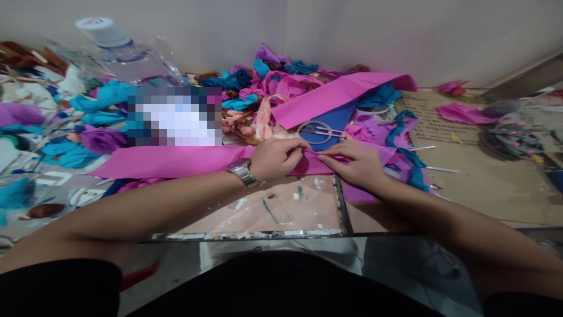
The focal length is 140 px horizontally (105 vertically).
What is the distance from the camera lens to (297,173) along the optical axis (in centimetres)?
30.0

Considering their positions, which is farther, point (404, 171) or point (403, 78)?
point (403, 78)

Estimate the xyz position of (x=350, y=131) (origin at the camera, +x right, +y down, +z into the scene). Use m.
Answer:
(0.166, -0.093, 0.345)

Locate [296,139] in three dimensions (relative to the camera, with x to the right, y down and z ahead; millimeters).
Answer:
(21, -49, 245)

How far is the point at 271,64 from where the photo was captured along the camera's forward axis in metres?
0.372

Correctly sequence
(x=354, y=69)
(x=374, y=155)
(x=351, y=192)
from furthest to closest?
1. (x=354, y=69)
2. (x=351, y=192)
3. (x=374, y=155)

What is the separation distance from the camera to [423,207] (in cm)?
22.9

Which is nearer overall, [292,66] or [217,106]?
[217,106]

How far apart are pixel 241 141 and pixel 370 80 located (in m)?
0.387

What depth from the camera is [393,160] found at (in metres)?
0.306

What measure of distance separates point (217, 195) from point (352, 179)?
0.236 metres

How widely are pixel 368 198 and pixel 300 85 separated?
0.406 metres

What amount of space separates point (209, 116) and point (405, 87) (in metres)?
0.562

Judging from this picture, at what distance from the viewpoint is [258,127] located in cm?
33.8

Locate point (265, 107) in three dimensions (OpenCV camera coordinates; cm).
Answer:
(-4.5, -16.9, 33.9)

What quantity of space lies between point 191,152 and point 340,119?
0.359m

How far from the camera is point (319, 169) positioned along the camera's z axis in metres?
0.288

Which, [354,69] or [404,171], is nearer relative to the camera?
[404,171]

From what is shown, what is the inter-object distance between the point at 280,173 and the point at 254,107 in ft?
0.882

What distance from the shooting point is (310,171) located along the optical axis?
29.5cm

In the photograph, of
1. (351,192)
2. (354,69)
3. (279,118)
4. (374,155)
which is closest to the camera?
(374,155)

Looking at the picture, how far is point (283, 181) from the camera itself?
297 mm

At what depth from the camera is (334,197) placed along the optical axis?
288 mm
